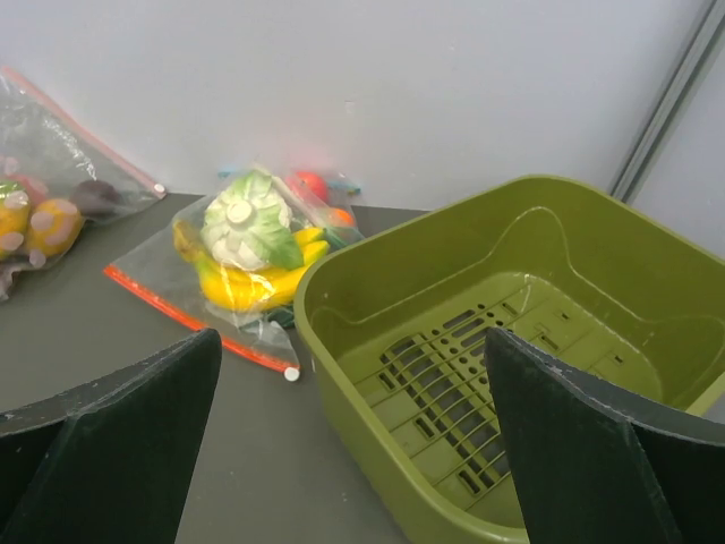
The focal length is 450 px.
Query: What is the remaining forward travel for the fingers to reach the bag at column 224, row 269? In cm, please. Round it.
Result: About 27 cm.
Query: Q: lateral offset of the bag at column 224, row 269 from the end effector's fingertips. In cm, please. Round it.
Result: Estimate: 16 cm to the left.
